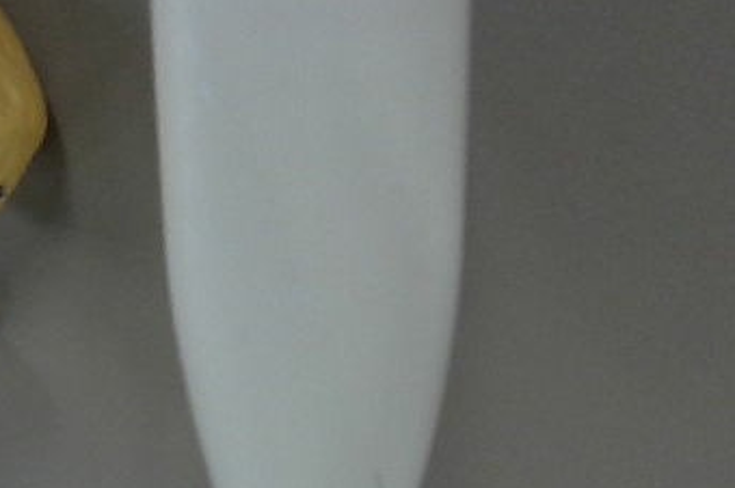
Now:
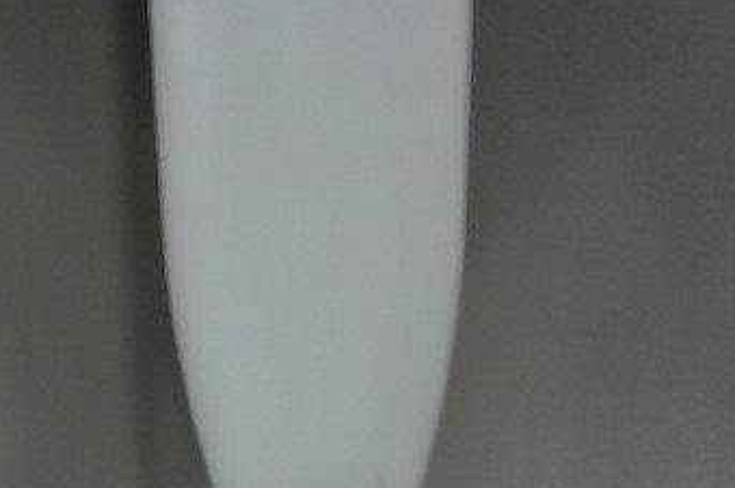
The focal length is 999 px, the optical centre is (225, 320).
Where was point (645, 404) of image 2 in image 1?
[539, 416]
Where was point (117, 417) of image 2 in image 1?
[196, 461]
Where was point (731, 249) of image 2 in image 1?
[570, 301]
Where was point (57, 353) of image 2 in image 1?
[152, 422]
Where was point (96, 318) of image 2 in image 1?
[171, 397]
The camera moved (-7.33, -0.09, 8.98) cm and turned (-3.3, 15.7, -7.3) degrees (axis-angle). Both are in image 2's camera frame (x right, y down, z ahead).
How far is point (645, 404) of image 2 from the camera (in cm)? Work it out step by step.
Match in image 1: (539, 416)
Lens distortion: small
With the camera's turn undone = (539, 416) rotated by (3.3, -15.7, 7.3) degrees = (245, 375)
Shift in x = 245 - 645 = -400 px
Pixels from centre = 245 - 225 = 20 px
Depth = (focal length * move right - pixels from centre * move ahead) / shift = (999 * (-7.33) - 20 * 8.98) / (-400) = (-7322.67 - 179.6) / (-400) = -7502.27 / (-400) = 18.8 cm
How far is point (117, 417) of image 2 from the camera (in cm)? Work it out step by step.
Match in image 1: (196, 461)
Lens distortion: small
With the camera's turn undone = (196, 461) rotated by (3.3, -15.7, 7.3) degrees = (-101, 385)
Shift in x = -101 - 117 = -218 px
Pixels from centre = -101 - 225 = -326 px
Depth = (focal length * move right - pixels from centre * move ahead) / shift = (999 * (-7.33) - (-326) * 8.98) / (-218) = (-7322.67 - (-2927.48)) / (-218) = -4395.19 / (-218) = 20.2 cm
